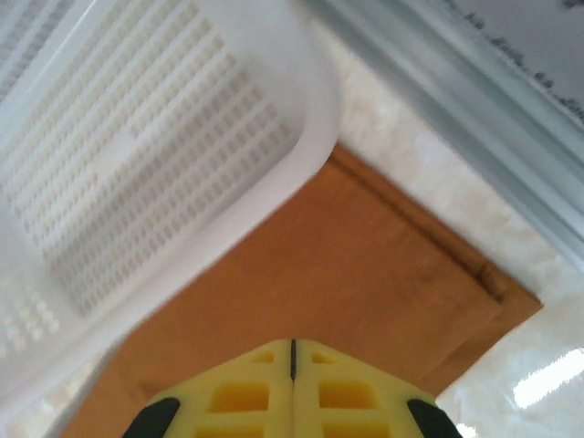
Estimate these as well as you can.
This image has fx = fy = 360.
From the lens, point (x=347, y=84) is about twenty-four centimetres away.
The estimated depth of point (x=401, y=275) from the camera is twenty-four centimetres.
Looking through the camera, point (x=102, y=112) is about thirty centimetres away.
